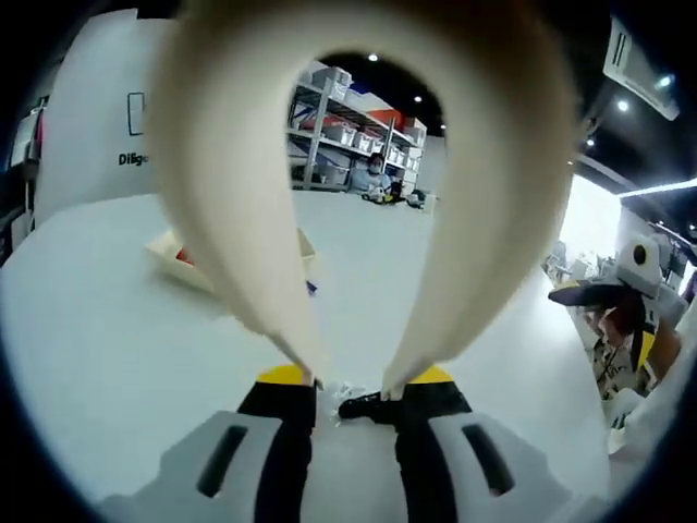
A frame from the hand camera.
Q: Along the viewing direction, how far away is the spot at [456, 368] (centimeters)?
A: 16.4 centimeters
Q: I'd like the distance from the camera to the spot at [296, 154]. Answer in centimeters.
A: 271.3 centimeters
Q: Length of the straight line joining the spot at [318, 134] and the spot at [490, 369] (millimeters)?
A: 2566 millimeters
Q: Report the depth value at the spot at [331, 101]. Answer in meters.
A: 2.252 meters
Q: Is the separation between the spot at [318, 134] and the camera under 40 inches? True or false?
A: false
